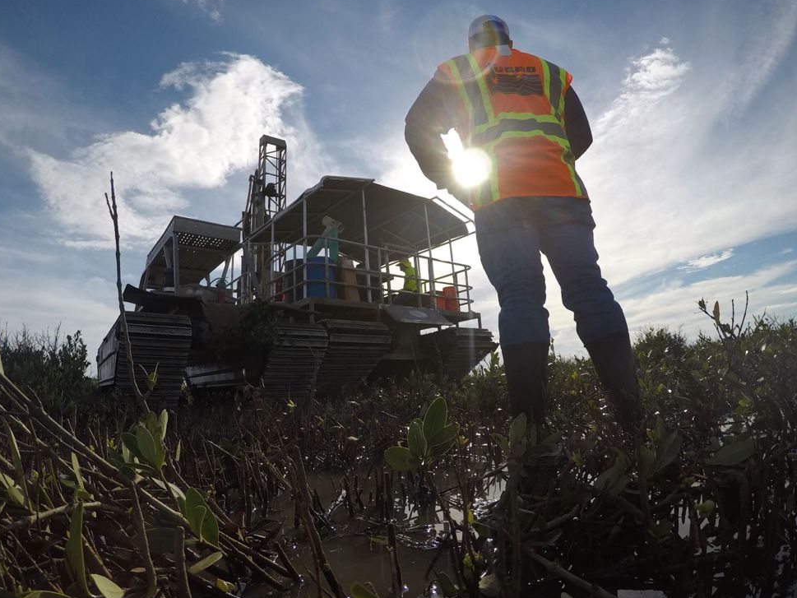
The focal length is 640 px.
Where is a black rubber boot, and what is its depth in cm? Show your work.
Position in the image: (618, 376)
Opposite edges: (605, 336), (634, 428)
Apparent size = √((634 - 605)² + (428 - 336)²) = 96 px
Real size ≈ 33.2 cm
Depth = focal length × real size / apparent size = 640 × 33.2 / 96 = 221.3 cm
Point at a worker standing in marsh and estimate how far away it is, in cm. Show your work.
Position in the image: (524, 205)
Opposite edges: (470, 24), (624, 424)
Apparent size = √((624 - 470)² + (424 - 24)²) = 429 px
Real size ≈ 163.0 cm
Depth = focal length × real size / apparent size = 640 × 163.0 / 429 = 243.2 cm
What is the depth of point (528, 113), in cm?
256.2
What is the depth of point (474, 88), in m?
2.66
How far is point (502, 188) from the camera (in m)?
2.41
